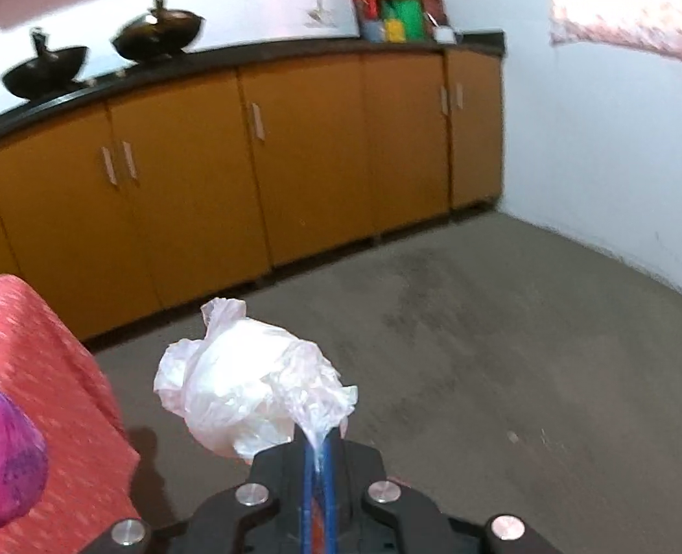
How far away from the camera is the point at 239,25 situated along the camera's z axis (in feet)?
4.696

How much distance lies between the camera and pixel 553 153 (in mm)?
1470

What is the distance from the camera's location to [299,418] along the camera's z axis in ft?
0.377

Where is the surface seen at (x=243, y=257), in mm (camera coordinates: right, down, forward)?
(-311, -64, 1251)

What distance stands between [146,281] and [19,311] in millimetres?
742

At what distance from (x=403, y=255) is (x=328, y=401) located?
4.530ft

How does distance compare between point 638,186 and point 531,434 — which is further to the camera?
point 638,186

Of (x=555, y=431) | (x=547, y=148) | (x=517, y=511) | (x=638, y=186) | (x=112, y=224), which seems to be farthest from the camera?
(x=547, y=148)

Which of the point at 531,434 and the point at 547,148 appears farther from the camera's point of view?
the point at 547,148

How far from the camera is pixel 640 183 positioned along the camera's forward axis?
1155mm

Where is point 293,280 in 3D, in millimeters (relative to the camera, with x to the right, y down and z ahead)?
(-166, 12, 1384)

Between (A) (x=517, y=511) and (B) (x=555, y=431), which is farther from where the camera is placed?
(B) (x=555, y=431)

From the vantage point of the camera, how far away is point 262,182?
1189 millimetres

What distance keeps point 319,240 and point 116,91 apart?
2.714 ft

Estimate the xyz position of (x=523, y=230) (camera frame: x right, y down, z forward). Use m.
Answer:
(0.805, -0.218, 1.626)

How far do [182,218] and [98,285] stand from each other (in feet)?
1.060

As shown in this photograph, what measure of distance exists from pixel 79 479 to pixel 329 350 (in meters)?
0.755

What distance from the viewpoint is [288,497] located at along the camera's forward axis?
78 millimetres

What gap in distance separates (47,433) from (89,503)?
90 millimetres

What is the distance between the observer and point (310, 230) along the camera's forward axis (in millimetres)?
1348

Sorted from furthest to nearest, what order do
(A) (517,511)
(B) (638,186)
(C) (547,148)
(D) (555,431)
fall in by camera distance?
(C) (547,148) → (B) (638,186) → (D) (555,431) → (A) (517,511)

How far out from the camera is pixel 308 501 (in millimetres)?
77

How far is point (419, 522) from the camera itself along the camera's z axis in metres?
0.068
